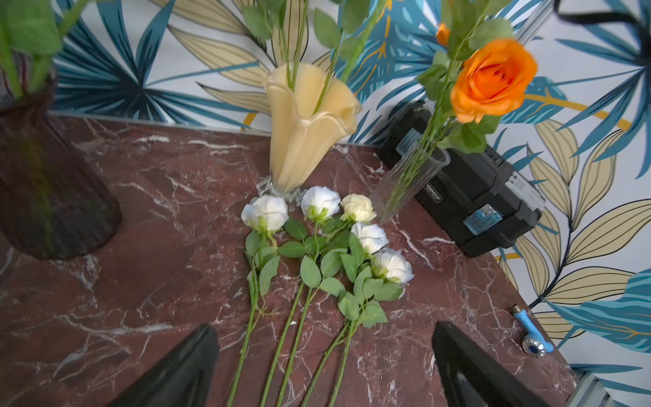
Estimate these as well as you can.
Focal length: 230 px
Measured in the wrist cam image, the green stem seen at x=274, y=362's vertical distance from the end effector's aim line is 238 millimetres down.
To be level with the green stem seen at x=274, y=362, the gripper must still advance 125 millimetres.
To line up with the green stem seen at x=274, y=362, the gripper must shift left.
